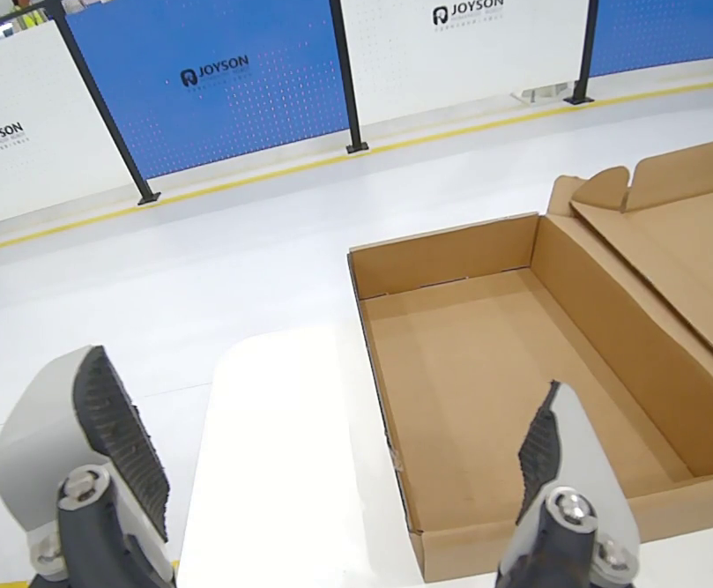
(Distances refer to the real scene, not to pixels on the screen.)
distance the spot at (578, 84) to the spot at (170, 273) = 2.76 metres
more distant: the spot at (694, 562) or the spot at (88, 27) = the spot at (88, 27)
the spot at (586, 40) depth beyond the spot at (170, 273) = 0.71 metres
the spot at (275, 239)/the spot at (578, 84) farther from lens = the spot at (578, 84)
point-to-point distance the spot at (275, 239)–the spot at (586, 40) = 2.23 metres
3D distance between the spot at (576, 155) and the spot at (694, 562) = 2.46 metres
